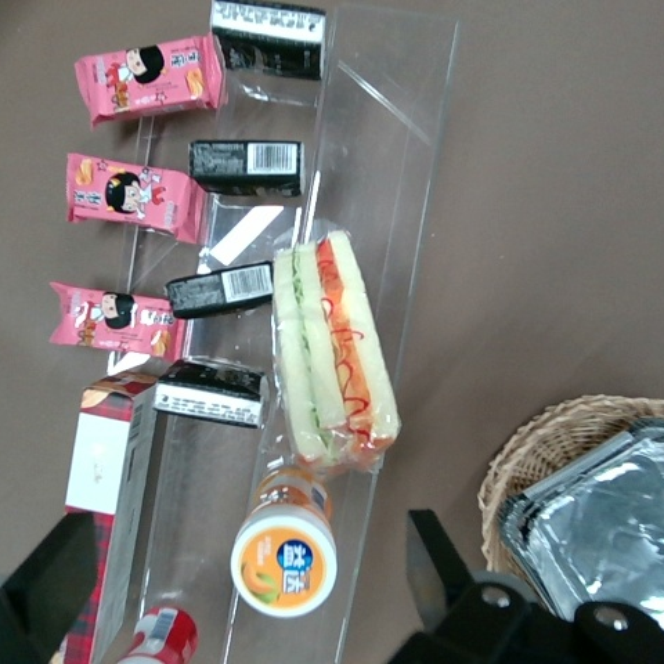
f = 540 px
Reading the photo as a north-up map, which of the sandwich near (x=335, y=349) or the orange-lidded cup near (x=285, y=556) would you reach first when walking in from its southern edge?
the orange-lidded cup
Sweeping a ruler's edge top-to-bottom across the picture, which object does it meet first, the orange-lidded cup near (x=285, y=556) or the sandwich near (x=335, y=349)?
the sandwich
